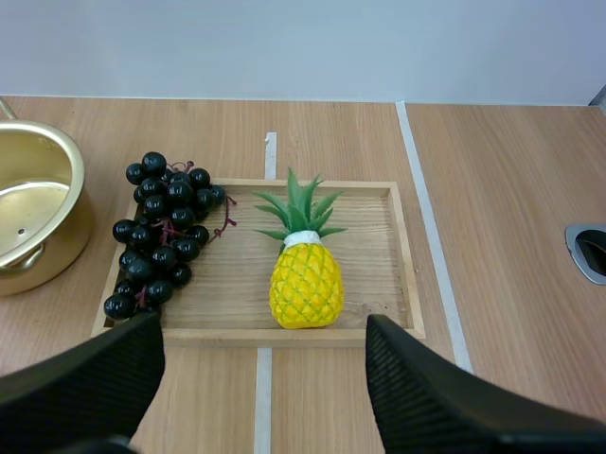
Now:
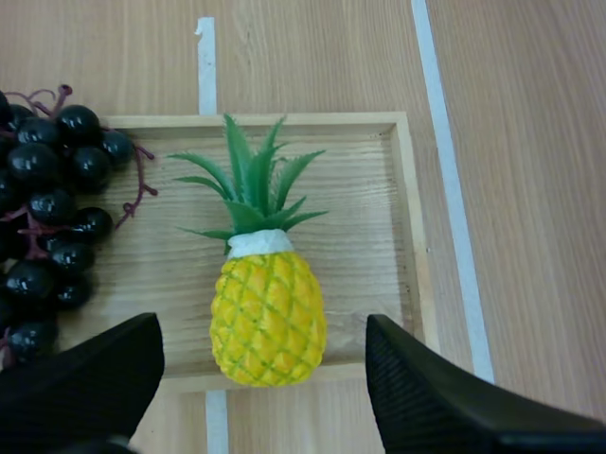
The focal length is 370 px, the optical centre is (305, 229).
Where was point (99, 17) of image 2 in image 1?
[208, 131]
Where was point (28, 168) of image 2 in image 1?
[177, 193]
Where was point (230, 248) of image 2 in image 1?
[285, 245]
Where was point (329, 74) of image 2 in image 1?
[348, 164]
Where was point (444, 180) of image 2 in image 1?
[426, 227]
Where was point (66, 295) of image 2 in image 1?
[178, 274]
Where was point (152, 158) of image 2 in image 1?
[235, 204]
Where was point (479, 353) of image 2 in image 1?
[457, 341]
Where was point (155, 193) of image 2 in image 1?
[235, 224]
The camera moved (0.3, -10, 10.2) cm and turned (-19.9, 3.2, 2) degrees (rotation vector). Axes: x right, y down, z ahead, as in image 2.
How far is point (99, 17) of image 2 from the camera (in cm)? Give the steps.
Same point in image 1: (208, 131)
Lens distortion: small
With the camera's turn undone = (208, 131) rotated by (19.9, -3.2, -2) degrees = (159, -26)
Parallax in x = 159 - 99 = 60 px
Pixels from centre = 159 - 305 = -146 px
Depth = (focal length * move right - pixels from centre * move ahead) / parallax = (370 * 0.3 - (-146) * 10.2) / 60 = (111 - (-1489.2)) / 60 = 1600.2 / 60 = 26.7 cm
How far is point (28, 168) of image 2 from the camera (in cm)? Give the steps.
Same point in image 1: (177, 193)
Lens distortion: small
With the camera's turn undone = (177, 193) rotated by (19.9, -3.2, -2) degrees = (135, 56)
Parallax in y = 56 - 168 = -112 px
Pixels from centre = 56 - 229 = -173 px
Depth = (focal length * move down - pixels from centre * move ahead) / parallax = (370 * (-10) - (-173) * 10.2) / (-112) = (-3700 - (-1764.6)) / (-112) = -1935.4 / (-112) = 17.3 cm
